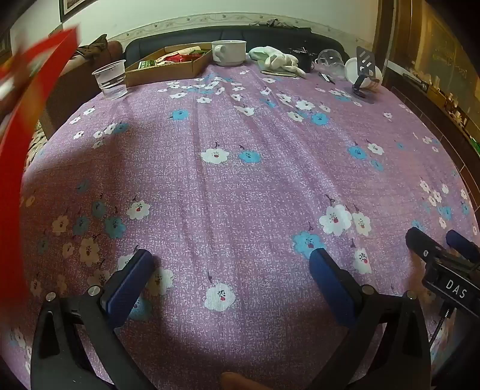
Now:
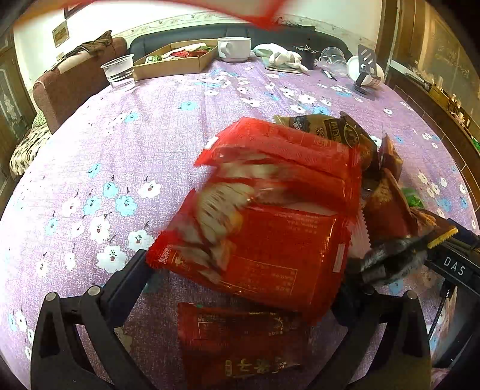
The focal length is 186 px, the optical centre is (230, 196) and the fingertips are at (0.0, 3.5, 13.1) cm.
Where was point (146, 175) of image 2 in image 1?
[134, 194]
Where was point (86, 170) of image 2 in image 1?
[75, 185]
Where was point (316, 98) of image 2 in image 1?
[314, 104]
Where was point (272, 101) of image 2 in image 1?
[268, 108]
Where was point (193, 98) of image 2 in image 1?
[185, 106]
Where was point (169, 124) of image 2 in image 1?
[160, 136]
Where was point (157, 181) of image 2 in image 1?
[146, 201]
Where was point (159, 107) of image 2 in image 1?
[150, 116]
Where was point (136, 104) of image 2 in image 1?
[126, 113]
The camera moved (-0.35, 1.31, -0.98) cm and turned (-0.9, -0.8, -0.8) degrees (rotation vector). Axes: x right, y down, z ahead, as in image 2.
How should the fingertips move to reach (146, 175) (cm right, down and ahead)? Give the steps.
Same point in image 1: (134, 194)
Lens distortion: small
Corrected for the turn = (134, 194) rotated by (0.9, 0.8, 0.8) degrees = (137, 190)
Shift in y = 190 - 175 = 15 px
Pixels from centre = 190 - 196 = -6 px
Depth = (focal length * move down - pixels from centre * move ahead) / shift = (186 * 1.31 - (-6) * (-0.98)) / 15 = (243.66 - 5.88) / 15 = 237.78 / 15 = 15.9 cm
Right of the camera ≈ -7.9 cm
Down from the camera ≈ -2.0 cm
From the fingertips = (right, down, depth) - fingertips = (-7.9, -2.0, 15.9) - (0.0, 3.5, 13.1) = (-7.9, -5.5, 2.8) cm
Between the fingers? no
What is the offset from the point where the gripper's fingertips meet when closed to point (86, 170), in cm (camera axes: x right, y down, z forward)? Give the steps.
Same point in image 1: (75, 185)
Lens distortion: too large to triangulate
Depth by eye ≈ 15.3 cm
Right of the camera ≈ -15.5 cm
Down from the camera ≈ -2.9 cm
From the fingertips = (right, down, depth) - fingertips = (-15.5, -2.9, 15.3) - (0.0, 3.5, 13.1) = (-15.5, -6.4, 2.2) cm
Between the fingers? no
